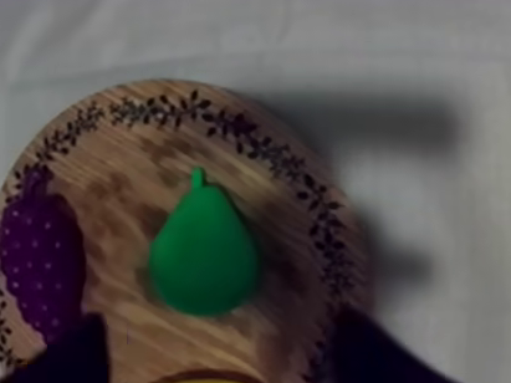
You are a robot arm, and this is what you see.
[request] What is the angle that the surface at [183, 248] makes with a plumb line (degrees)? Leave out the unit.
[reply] 74
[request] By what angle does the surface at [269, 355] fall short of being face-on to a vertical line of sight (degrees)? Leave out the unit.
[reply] 7
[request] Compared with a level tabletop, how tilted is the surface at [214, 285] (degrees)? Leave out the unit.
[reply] 27
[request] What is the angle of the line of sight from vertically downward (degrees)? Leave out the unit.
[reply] 13
